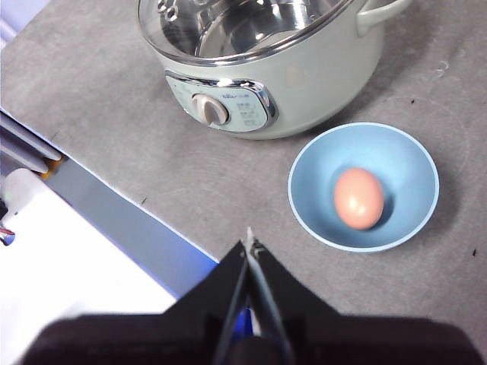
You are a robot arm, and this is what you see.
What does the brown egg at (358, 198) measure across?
4.3 centimeters
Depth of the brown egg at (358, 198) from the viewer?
30.2 centimeters
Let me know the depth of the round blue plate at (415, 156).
29.5 centimeters
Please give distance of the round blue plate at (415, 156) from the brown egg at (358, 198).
5.9 centimeters
